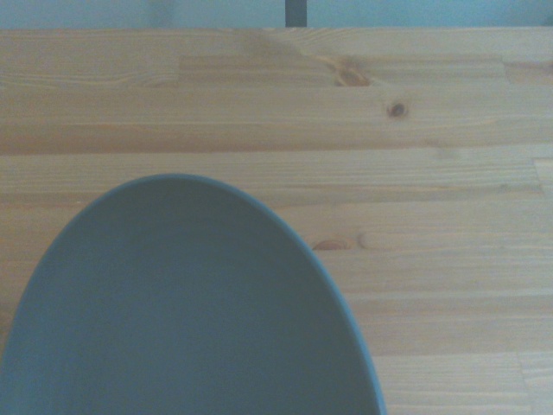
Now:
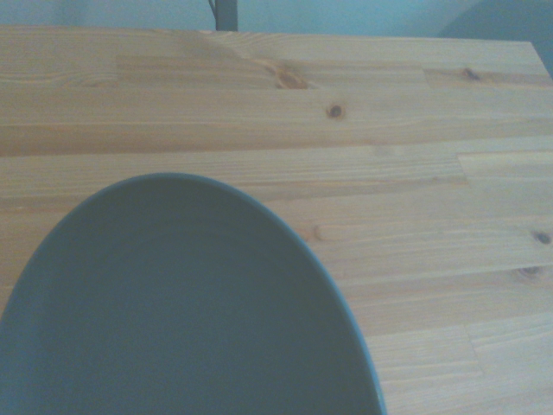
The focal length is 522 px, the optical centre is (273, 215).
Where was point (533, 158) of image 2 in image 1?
out of view
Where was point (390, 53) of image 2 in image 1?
[468, 45]
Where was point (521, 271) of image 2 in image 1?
out of view
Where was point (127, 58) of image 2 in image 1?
[189, 58]
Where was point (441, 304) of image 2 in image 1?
[493, 326]
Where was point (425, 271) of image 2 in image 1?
[479, 288]
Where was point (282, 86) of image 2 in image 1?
[342, 84]
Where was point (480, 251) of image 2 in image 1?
[548, 269]
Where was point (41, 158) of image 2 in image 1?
[100, 157]
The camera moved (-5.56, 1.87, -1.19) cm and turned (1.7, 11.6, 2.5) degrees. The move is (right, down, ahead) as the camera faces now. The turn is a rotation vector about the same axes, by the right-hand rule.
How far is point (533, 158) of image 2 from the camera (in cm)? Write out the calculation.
Match in image 1: out of view, so can't triangulate
Estimated depth ≈ 58.7 cm
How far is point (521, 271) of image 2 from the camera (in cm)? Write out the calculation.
Match in image 1: out of view, so can't triangulate
Estimated depth ≈ 50.0 cm
